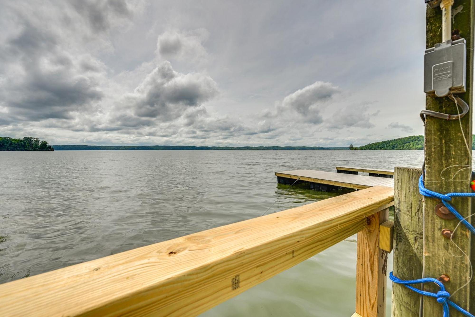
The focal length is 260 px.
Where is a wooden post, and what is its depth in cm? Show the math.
Pixel: (407, 240)
Edges: (406, 315), (407, 168)
Size in pixels = sqrt((407 - 406)^2 + (315 - 168)^2) = 147 px
True size: about 43.9 cm
Depth = focal length * true size / size in pixels = 260 * 43.9 / 147 = 77.6 cm
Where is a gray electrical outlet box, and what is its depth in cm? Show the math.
Pixel: (445, 68)
Edges: (437, 96), (453, 41)
Size in pixels = sqrt((453 - 437)^2 + (96 - 41)^2) = 57 px
True size: about 14.2 cm
Depth = focal length * true size / size in pixels = 260 * 14.2 / 57 = 64.8 cm
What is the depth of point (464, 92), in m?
0.64
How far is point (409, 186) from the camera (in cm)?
77.0
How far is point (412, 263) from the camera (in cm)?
75.6
